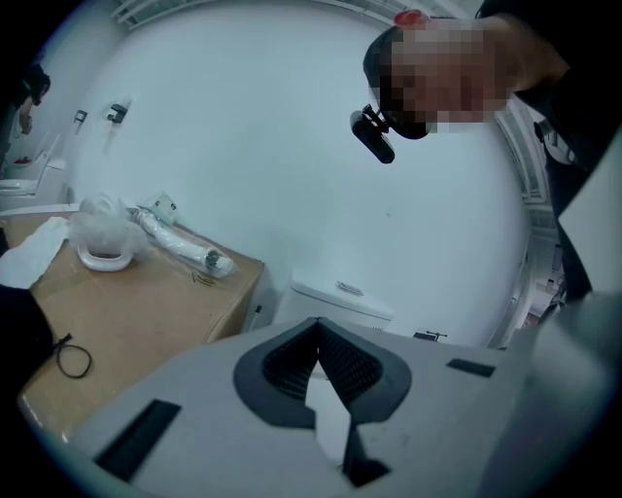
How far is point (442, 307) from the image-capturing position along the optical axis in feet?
2.383

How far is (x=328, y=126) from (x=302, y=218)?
1.322 ft

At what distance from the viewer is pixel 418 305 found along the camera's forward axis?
2.245 ft

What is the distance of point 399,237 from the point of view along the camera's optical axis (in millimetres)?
608

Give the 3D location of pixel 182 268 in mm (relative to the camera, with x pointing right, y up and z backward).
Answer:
(-323, -54, -291)

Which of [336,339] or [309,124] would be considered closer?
[336,339]

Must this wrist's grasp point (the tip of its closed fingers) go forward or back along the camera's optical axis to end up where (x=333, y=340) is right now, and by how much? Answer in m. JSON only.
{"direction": "back", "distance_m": 0.025}

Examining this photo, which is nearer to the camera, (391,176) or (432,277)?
(391,176)

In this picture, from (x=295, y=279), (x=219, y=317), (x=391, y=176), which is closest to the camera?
(x=219, y=317)

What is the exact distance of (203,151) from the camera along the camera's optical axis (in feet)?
1.474

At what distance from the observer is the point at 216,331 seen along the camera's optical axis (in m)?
0.191

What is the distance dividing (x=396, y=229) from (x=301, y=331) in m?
0.651

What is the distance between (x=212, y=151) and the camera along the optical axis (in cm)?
45.5

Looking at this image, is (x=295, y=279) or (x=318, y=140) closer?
(x=295, y=279)

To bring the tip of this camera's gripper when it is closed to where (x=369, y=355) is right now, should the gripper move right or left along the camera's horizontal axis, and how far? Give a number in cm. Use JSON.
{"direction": "right", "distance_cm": 2.0}

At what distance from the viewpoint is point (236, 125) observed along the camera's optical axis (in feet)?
1.486

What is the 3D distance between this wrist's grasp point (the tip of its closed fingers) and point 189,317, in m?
0.236

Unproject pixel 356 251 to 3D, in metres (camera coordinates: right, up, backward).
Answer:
(0.178, -0.017, -0.588)

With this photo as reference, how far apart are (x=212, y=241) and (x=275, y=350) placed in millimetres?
573

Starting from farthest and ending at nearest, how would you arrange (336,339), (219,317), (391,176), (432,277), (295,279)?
(432,277)
(391,176)
(295,279)
(219,317)
(336,339)

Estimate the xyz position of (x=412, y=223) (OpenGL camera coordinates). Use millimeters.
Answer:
(469, 113, -608)

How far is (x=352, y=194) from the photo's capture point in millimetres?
554

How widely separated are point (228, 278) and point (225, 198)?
317 millimetres

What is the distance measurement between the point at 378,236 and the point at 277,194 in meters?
0.445

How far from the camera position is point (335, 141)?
515 millimetres

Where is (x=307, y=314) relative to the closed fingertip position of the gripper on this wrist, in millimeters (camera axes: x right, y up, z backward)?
(-22, -129, -265)

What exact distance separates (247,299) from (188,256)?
0.669ft
